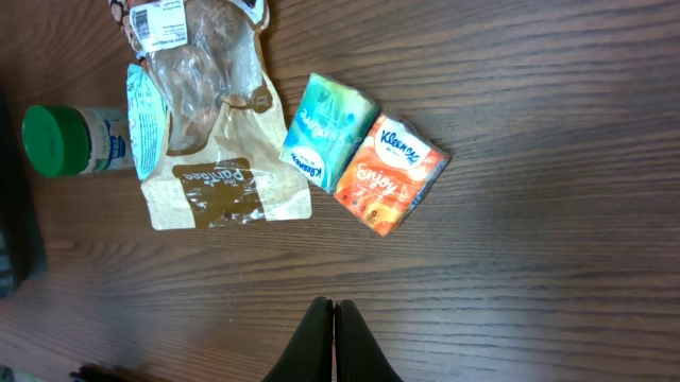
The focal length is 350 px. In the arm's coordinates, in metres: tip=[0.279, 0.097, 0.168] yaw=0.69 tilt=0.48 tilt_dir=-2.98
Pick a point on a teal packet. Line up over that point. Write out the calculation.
Teal packet: at (336, 115)
Where the gripper would land: (436, 194)
Offset right in the picture ≈ -0.069 m
Offset up in the picture ≈ 0.057 m
Picture right, in the arm's axes = (cos(yaw), sin(yaw)) = (cos(0.69), sin(0.69)) = (0.771, 0.637)
Picture up, in the arm's axes = (-sin(yaw), cos(yaw)) = (-0.637, 0.771)
Move = offset right · picture right + offset up · picture up = -0.069 · (0.771, 0.637) + 0.057 · (-0.637, 0.771) = (-0.090, 0.000) m
Goal = tip + move = (0.279, 0.097) + (-0.090, 0.000) = (0.189, 0.097) m
Distance to move = √((-0.090)² + 0.000²) = 0.090 m
Lined up to begin with (within 0.02 m)? 0.090 ≥ 0.02, so no
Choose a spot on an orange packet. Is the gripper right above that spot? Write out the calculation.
Orange packet: at (397, 163)
Where the gripper would land: (436, 194)
Offset right in the picture ≈ -0.022 m
Offset up in the picture ≈ 0.025 m
Picture right, in the arm's axes = (cos(yaw), sin(yaw)) = (cos(0.69), sin(0.69)) = (0.771, 0.637)
Picture up, in the arm's axes = (-sin(yaw), cos(yaw)) = (-0.637, 0.771)
Move = offset right · picture right + offset up · picture up = -0.022 · (0.771, 0.637) + 0.025 · (-0.637, 0.771) = (-0.033, 0.005) m
Goal = tip + move = (0.279, 0.097) + (-0.033, 0.005) = (0.246, 0.102) m
Distance to move = √((-0.033)² + 0.005²) = 0.033 m
Lined up (within 0.02 m)? 0.033 ≥ 0.02, so no
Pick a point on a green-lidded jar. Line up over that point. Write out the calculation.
Green-lidded jar: at (77, 137)
Where the gripper would land: (436, 194)
Offset right in the picture ≈ -0.310 m
Offset up in the picture ≈ 0.038 m
Picture right, in the arm's axes = (cos(yaw), sin(yaw)) = (cos(0.69), sin(0.69)) = (0.771, 0.637)
Picture up, in the arm's axes = (-sin(yaw), cos(yaw)) = (-0.637, 0.771)
Move = offset right · picture right + offset up · picture up = -0.310 · (0.771, 0.637) + 0.038 · (-0.637, 0.771) = (-0.263, -0.168) m
Goal = tip + move = (0.279, 0.097) + (-0.263, -0.168) = (0.016, -0.071) m
Distance to move = √((-0.263)² + (-0.168)²) = 0.312 m
Lined up to begin with (within 0.02 m)? 0.312 ≥ 0.02, so no
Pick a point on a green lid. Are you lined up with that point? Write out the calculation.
Green lid: at (55, 127)
Where the gripper would land: (436, 194)
Offset right in the picture ≈ -0.318 m
Offset up in the picture ≈ 0.047 m
Picture right, in the arm's axes = (cos(yaw), sin(yaw)) = (cos(0.69), sin(0.69)) = (0.771, 0.637)
Picture up, in the arm's axes = (-sin(yaw), cos(yaw)) = (-0.637, 0.771)
Move = offset right · picture right + offset up · picture up = -0.318 · (0.771, 0.637) + 0.047 · (-0.637, 0.771) = (-0.275, -0.166) m
Goal = tip + move = (0.279, 0.097) + (-0.275, -0.166) = (0.004, -0.069) m
Distance to move = √((-0.275)² + (-0.166)²) = 0.321 m
Lined up (within 0.02 m)? 0.321 ≥ 0.02, so no
